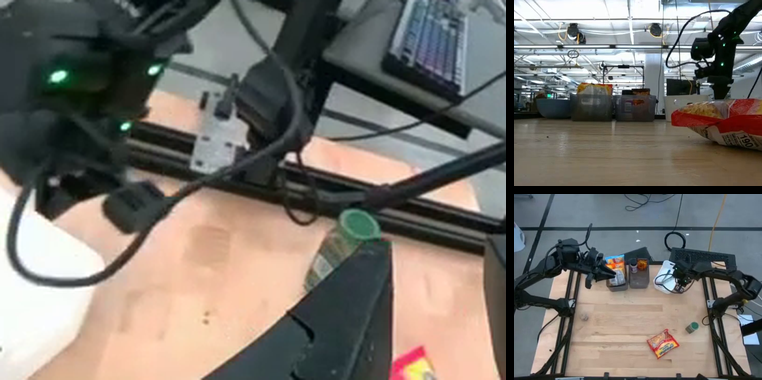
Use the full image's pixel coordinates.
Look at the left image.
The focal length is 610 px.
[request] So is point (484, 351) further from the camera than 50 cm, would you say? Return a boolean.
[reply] True
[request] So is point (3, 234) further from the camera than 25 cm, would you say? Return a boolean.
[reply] True
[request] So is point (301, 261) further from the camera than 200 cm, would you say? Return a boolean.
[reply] False
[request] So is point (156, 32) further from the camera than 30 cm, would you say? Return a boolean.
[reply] True
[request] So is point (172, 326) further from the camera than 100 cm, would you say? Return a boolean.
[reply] False
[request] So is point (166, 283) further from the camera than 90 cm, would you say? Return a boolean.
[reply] False
